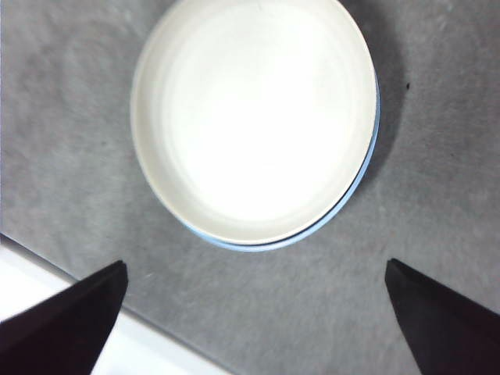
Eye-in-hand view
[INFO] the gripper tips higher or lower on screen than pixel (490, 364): higher
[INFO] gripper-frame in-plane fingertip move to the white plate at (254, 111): 2 millimeters left and 25 millimeters up
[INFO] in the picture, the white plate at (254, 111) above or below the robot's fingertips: above
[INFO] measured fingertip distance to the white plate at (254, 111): 190 millimeters
